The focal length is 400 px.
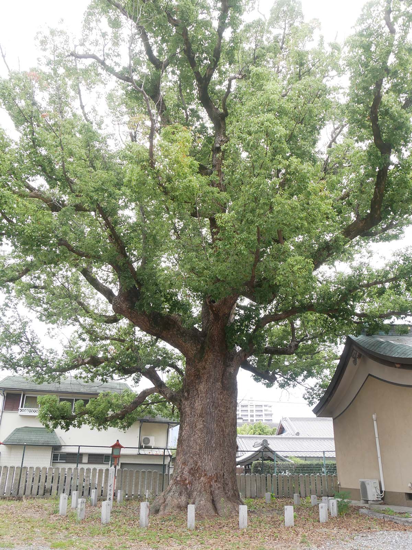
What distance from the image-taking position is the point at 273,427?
58469 millimetres

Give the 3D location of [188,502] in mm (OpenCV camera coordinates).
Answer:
(-418, 5366, 9383)

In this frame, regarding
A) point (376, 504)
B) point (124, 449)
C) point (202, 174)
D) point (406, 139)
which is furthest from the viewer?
point (124, 449)

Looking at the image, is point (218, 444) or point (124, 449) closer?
point (218, 444)

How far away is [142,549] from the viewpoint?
6344 mm

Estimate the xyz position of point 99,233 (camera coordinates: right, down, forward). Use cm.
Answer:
(-274, -107, 1016)

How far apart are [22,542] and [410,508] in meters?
8.30

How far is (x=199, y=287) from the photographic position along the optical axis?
9.14 meters

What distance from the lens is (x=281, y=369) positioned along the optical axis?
49.9ft

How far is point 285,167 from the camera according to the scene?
818 centimetres

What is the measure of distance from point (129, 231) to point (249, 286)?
3.42 metres

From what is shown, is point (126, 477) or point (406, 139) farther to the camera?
point (126, 477)

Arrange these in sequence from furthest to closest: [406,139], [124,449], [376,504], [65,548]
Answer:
[124,449] > [376,504] > [406,139] > [65,548]

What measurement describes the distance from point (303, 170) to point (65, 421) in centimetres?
1146

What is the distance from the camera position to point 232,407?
1098cm

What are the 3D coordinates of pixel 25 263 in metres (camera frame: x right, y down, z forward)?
(-5.18, -0.32, 11.38)

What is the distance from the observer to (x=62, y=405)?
43.7 ft

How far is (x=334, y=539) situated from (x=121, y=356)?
9.24m

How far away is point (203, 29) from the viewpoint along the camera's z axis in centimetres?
1145

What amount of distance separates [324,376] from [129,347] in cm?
784

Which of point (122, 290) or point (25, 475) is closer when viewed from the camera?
point (122, 290)

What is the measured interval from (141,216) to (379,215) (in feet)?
19.4

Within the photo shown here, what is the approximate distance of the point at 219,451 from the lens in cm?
1015
